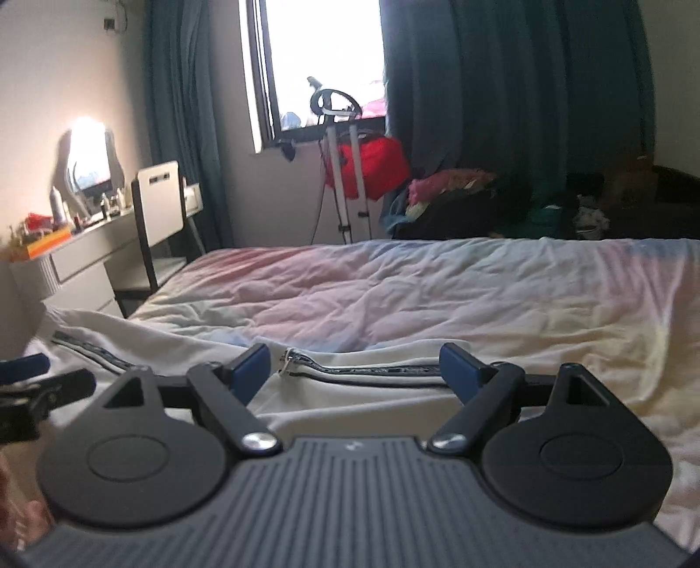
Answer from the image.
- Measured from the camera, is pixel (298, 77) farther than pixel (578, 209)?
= Yes
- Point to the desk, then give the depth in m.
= (83, 249), 0.98 m
